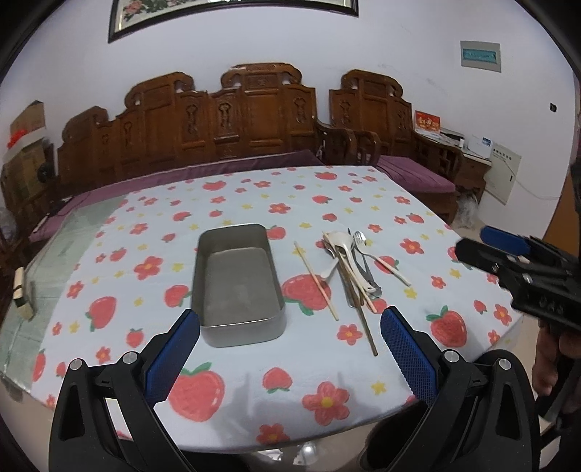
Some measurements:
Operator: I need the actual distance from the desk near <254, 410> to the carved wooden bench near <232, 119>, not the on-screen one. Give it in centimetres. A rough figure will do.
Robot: 146 centimetres
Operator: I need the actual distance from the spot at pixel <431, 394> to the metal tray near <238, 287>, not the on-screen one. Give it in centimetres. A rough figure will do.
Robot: 33 centimetres
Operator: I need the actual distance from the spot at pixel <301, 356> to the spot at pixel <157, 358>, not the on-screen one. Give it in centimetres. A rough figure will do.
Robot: 23 centimetres
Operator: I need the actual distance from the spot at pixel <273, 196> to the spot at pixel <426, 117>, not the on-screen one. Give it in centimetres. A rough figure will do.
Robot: 165 centimetres
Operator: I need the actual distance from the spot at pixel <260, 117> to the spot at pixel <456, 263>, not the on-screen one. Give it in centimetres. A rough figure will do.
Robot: 133 centimetres
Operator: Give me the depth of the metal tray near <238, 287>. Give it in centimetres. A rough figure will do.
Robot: 36 centimetres
